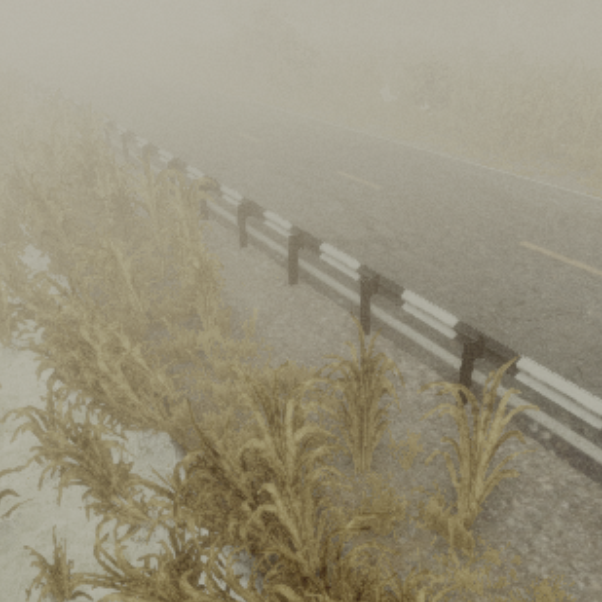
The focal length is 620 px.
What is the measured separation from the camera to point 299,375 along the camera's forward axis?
298 inches

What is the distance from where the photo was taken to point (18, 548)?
667cm

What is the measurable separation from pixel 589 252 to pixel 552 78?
14.6 metres

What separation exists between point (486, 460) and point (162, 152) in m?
12.6

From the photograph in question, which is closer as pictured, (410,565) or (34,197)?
(410,565)

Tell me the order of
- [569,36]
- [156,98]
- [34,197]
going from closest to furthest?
[34,197]
[156,98]
[569,36]

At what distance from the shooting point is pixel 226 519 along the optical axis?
5.22 meters

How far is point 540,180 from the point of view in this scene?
15982mm

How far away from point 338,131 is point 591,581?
17.3 m

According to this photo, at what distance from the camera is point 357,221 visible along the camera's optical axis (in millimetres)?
12854

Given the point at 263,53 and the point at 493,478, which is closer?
the point at 493,478

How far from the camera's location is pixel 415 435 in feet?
21.5

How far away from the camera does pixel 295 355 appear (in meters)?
8.76

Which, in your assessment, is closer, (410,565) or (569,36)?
(410,565)

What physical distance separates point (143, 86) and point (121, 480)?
2828cm

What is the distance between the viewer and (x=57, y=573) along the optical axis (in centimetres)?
530

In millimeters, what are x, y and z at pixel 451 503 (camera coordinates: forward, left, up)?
(6225, -1442, -1986)

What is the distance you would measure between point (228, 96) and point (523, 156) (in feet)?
48.7

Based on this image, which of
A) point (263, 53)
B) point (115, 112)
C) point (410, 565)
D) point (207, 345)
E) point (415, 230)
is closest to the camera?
point (410, 565)

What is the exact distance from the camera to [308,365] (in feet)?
28.0
